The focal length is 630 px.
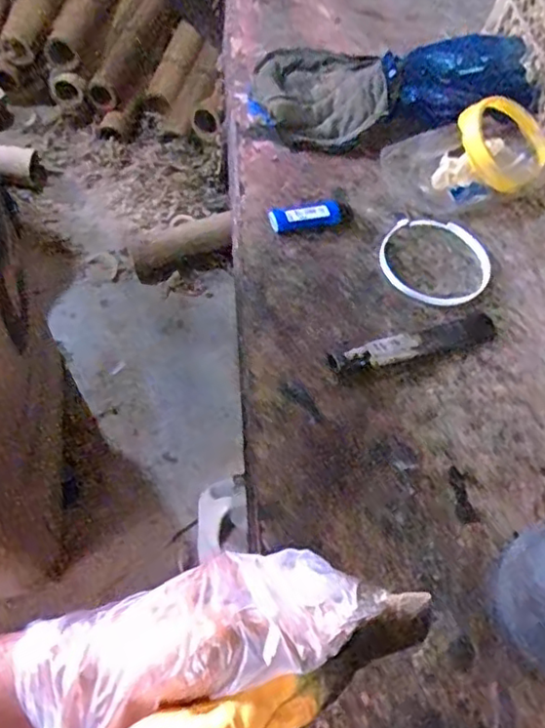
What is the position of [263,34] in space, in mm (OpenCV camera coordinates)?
(-11, -402, 756)

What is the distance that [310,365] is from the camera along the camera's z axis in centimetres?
52.2

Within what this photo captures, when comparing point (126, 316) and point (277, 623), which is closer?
point (277, 623)

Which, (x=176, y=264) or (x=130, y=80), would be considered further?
(x=130, y=80)

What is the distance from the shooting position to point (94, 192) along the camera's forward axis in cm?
124.3

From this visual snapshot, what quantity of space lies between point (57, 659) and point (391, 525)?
0.256 metres

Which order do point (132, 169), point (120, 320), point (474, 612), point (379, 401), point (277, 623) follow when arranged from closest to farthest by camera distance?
point (277, 623) → point (474, 612) → point (379, 401) → point (120, 320) → point (132, 169)

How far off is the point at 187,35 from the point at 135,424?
0.944 metres

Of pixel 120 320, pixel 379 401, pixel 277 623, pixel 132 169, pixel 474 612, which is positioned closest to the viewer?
pixel 277 623

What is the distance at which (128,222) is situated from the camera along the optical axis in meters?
1.239

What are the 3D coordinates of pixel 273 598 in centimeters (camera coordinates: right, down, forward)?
(0.0, 11.8, 32.4)

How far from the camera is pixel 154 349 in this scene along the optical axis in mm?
1140

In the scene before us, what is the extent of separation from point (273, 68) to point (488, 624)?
58.1 centimetres

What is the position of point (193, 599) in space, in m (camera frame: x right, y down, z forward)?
(-0.040, 0.118, 0.320)

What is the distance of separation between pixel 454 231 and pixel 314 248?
150mm

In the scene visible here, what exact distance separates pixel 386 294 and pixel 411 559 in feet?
0.760

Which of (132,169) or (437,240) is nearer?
(437,240)

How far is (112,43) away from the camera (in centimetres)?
130.5

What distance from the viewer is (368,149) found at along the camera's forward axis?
2.141ft

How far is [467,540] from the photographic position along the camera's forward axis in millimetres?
471

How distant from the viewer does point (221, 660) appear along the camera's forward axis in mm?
302

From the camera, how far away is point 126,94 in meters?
1.405

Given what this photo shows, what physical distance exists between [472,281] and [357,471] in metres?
0.229
